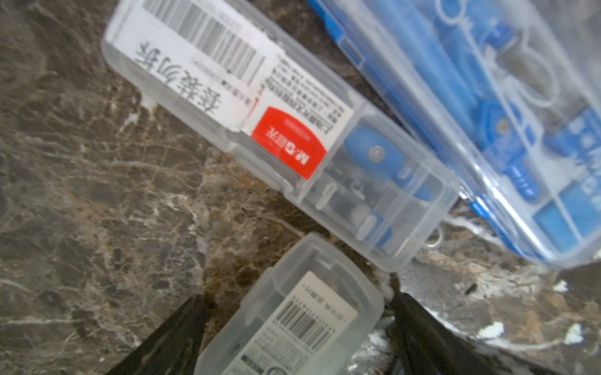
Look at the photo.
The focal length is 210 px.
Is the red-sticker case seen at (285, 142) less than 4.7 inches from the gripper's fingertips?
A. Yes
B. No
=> A.
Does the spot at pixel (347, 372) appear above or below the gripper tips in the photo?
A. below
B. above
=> A.
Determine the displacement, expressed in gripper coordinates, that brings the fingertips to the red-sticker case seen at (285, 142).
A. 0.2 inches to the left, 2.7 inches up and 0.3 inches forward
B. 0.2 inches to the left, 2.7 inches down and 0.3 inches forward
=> A.
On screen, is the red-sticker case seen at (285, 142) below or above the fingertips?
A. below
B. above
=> B.
